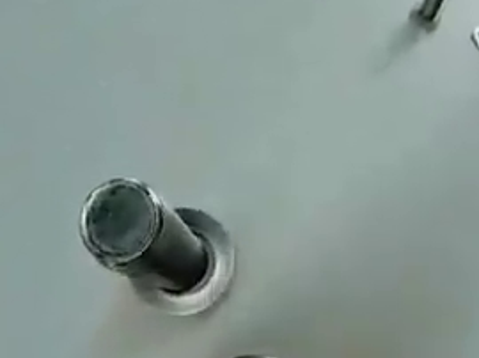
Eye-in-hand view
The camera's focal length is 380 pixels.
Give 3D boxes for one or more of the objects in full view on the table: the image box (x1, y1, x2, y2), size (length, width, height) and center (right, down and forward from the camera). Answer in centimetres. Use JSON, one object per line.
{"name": "long metal bolt", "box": [80, 179, 209, 292], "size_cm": [2.1, 1.7, 6.7], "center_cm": [-2.1, 2.1, 10.3]}

